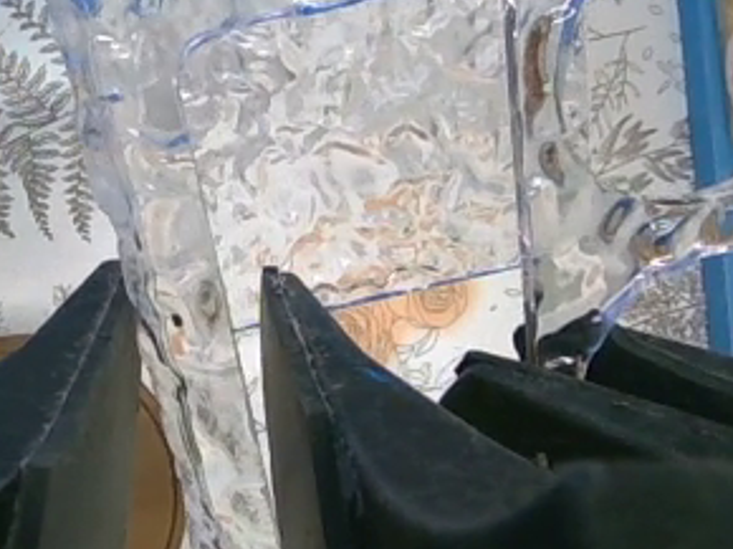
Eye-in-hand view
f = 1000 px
**Tell me how far into the scene pixel 150,150 sits, measured from the camera.**
about 4.6 inches

**distance camera pixel 21,158**
about 12.4 inches

**Distance, pixel 686,390 to pixel 8,269?**
about 9.5 inches

**How far away from the viewer does pixel 602,451 sit?**
about 4.6 inches

**Would pixel 29,125 be more than 5 inches from the camera in this shot?**
yes

**Quick one: pixel 8,269 or pixel 686,390, which is farther out from the camera?**
pixel 8,269

